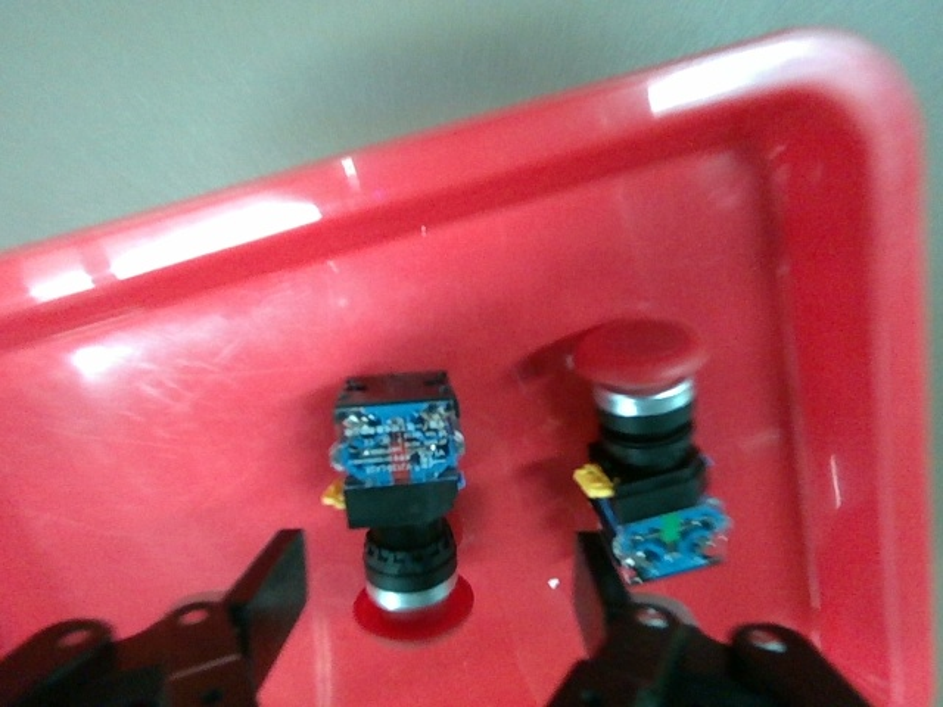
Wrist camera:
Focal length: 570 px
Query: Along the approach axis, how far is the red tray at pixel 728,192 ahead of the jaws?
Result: 2.1 cm
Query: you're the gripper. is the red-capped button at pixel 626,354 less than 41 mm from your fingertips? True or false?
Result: false
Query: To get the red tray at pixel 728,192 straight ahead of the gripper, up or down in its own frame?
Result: up
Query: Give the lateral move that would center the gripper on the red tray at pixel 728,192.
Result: right 8.8 cm
